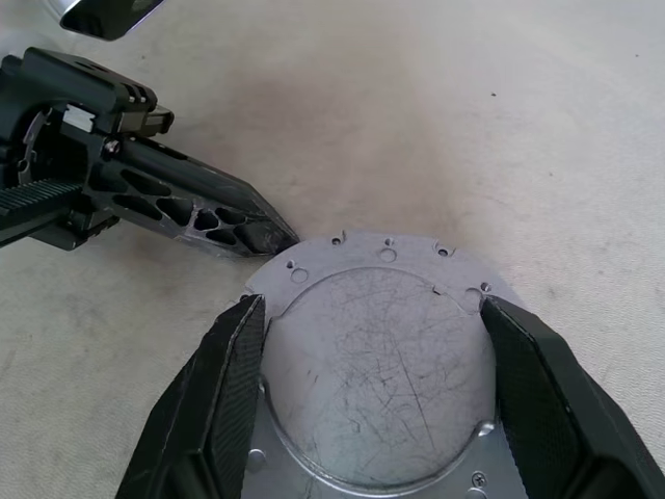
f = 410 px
Input: Looking at this photo, what's the depth of the point at (21,355)?
Output: 12.9 centimetres
Input: What depth would a depth sensor at the camera report for the point at (263,364)?
Output: 9.9 centimetres
Input: What distance is the point at (20,482) from the camera at?
Output: 10.8 centimetres
Input: Let me know the depth of the point at (237,180).
Output: 12.9 centimetres
Input: Order the lid @ (380,373) and the point at (65,179) by distance to the camera: which is closest?
Output: The lid @ (380,373)
